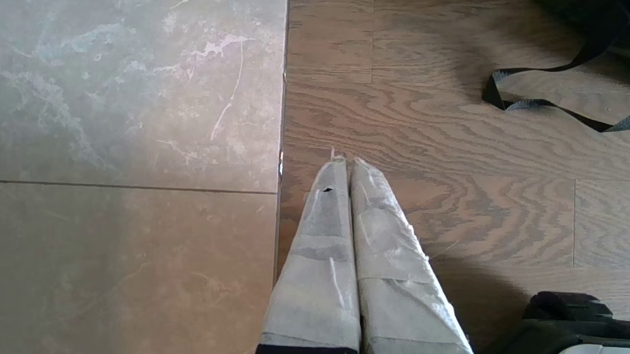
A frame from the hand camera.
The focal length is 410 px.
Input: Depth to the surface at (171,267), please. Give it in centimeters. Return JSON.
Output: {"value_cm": 58.3}
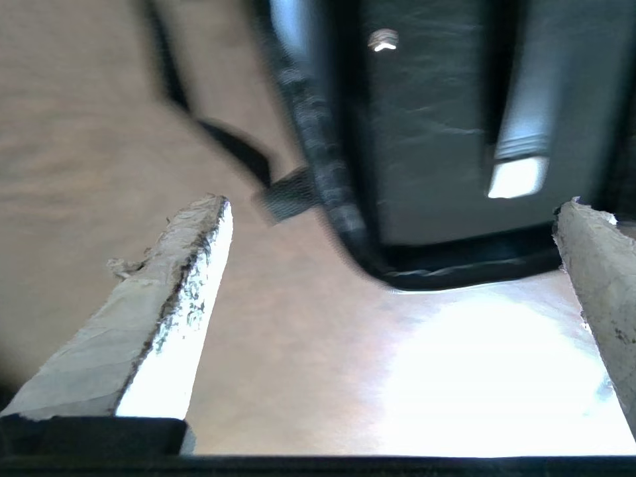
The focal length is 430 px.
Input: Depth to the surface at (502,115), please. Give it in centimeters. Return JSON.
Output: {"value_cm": 23.1}
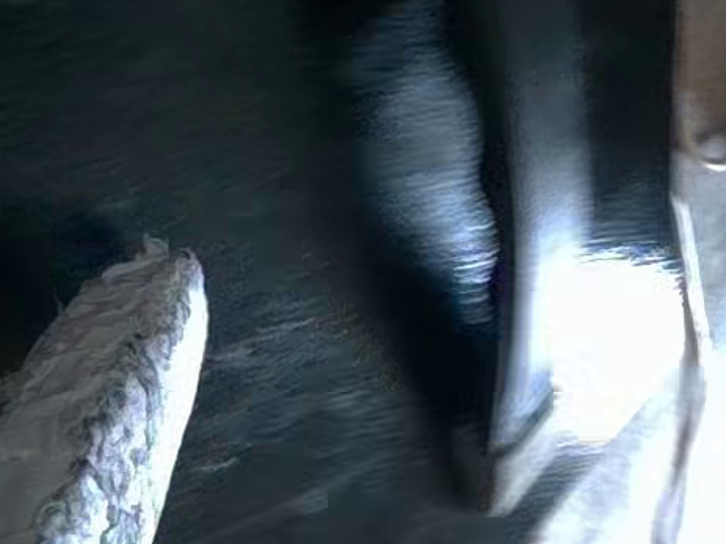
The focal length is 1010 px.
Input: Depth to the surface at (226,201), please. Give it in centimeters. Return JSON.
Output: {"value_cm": 15.5}
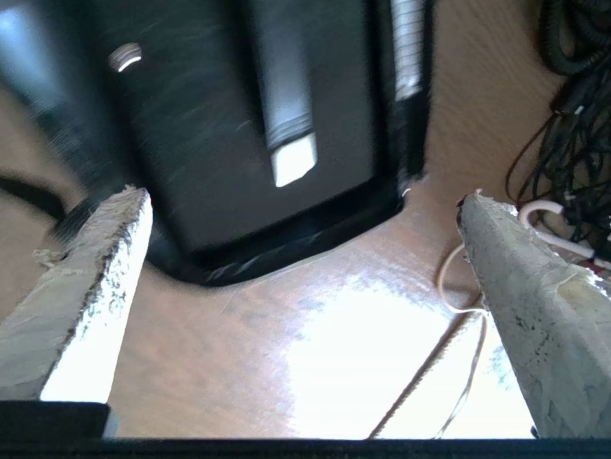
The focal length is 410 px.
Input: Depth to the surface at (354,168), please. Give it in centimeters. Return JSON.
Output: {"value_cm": 30.0}
